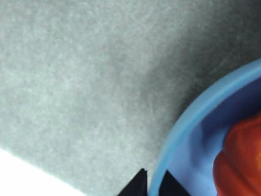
[INFO] viewer distance to the blue bowl at pixel column 207, row 96: 0.091 m
[INFO] viewer distance to the spot at pixel column 96, row 72: 0.140 m
[INFO] viewer distance to the spot at pixel column 132, row 119: 0.147 m
[INFO] viewer distance to the spot at pixel column 166, row 89: 0.141 m
[INFO] viewer distance to the spot at pixel column 24, row 40: 0.138 m
